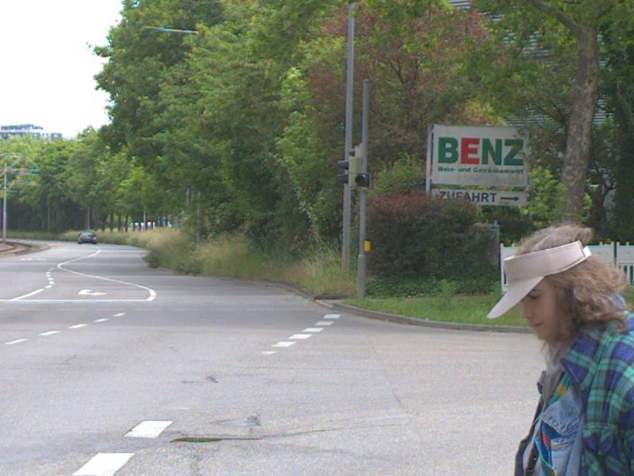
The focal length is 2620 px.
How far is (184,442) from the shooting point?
1840 centimetres

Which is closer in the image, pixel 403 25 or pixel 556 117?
pixel 403 25

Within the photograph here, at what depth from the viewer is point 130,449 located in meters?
17.8

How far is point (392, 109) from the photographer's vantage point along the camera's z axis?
51.3m

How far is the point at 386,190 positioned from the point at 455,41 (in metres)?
3.17

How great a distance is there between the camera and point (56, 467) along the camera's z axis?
16.3 meters

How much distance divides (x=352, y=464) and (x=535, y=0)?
3210 cm

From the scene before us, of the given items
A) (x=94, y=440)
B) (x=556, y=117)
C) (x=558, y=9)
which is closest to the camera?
(x=94, y=440)

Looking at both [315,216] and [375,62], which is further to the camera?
[315,216]

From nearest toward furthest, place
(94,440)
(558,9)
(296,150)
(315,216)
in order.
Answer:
1. (94,440)
2. (558,9)
3. (296,150)
4. (315,216)

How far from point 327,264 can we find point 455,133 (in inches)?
427

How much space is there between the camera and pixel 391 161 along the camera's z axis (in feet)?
193

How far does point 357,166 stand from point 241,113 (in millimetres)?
12699

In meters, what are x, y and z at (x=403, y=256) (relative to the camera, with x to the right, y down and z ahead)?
(1.75, 0.37, 53.44)

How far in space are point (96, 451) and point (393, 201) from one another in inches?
1464

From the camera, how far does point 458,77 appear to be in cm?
5903

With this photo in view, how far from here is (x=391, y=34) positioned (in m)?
58.7

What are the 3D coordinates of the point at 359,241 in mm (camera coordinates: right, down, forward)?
(1016, 76, 62364)

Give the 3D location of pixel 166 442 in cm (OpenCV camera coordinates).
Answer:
(-105, 142, 1827)

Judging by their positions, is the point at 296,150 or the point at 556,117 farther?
the point at 296,150

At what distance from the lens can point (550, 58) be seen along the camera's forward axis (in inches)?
1948

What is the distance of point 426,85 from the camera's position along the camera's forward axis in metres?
58.7

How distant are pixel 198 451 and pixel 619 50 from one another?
99.0 feet
